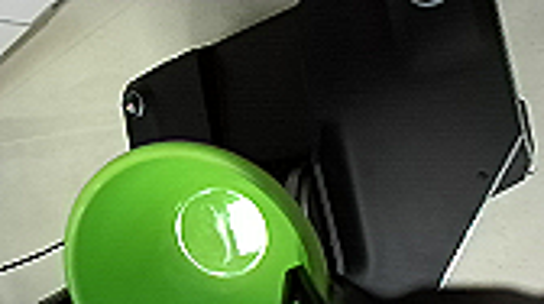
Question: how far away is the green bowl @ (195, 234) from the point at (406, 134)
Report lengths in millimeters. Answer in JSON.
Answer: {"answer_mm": 297}

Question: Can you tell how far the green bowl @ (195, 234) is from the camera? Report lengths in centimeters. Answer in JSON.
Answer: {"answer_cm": 17.1}

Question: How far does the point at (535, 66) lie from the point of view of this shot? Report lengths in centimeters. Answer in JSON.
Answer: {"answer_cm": 51.6}

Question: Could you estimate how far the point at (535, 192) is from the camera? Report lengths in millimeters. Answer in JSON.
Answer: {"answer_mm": 548}

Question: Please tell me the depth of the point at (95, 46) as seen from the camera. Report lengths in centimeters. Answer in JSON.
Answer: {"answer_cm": 102.6}

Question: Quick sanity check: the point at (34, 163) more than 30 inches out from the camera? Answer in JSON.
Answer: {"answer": true}

